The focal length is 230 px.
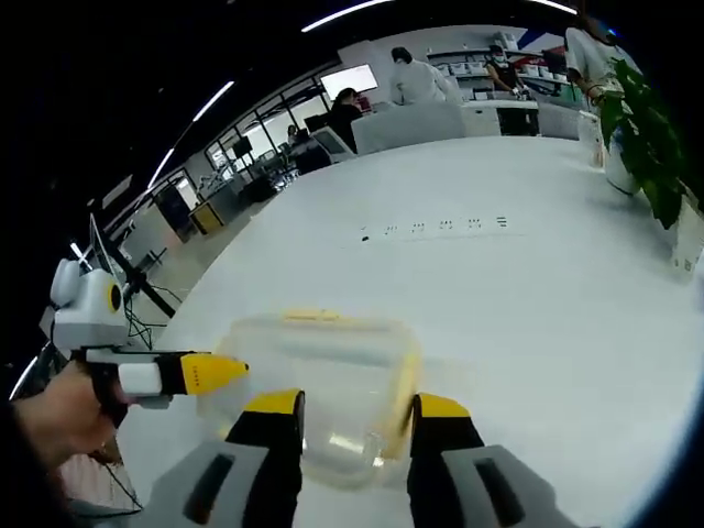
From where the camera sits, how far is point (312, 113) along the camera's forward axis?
4.280 m

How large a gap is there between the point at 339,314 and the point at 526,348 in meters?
0.202

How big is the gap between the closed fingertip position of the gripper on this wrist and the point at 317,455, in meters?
0.089

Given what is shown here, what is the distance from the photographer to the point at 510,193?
1.034 feet

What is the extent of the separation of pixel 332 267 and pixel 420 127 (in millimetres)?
727

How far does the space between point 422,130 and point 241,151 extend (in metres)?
4.174

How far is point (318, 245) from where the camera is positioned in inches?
15.91

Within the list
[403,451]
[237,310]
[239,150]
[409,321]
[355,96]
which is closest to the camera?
[403,451]

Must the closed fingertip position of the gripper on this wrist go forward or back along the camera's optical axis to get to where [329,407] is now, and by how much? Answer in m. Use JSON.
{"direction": "forward", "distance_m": 0.038}

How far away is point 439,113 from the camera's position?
0.648 meters

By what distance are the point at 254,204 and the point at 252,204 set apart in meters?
0.155

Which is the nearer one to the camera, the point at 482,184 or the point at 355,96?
the point at 482,184

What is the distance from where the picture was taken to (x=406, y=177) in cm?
50.0

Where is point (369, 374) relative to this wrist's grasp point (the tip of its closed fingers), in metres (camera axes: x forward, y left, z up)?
(0.046, -0.001, -0.018)

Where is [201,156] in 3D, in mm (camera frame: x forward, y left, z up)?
(4668, 4196, 3470)

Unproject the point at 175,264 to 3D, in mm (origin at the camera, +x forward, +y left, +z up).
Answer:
(4109, 4053, 408)

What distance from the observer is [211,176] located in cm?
410.9

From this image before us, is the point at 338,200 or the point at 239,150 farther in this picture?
the point at 239,150

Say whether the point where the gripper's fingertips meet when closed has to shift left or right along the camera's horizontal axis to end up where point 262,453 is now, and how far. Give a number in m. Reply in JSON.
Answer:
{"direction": "left", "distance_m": 0.039}

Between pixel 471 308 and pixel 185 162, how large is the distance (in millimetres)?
7152

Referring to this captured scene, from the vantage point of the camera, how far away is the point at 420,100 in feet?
4.744

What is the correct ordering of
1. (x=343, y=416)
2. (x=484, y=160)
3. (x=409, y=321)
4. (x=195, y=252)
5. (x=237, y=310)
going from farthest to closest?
(x=195, y=252)
(x=484, y=160)
(x=237, y=310)
(x=409, y=321)
(x=343, y=416)

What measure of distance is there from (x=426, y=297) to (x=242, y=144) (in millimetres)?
4696

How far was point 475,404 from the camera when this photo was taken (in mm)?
143

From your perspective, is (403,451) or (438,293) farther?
(438,293)

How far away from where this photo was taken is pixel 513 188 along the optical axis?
32.4 cm

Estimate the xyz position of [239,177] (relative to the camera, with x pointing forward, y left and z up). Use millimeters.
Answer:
(4378, 2587, 2364)
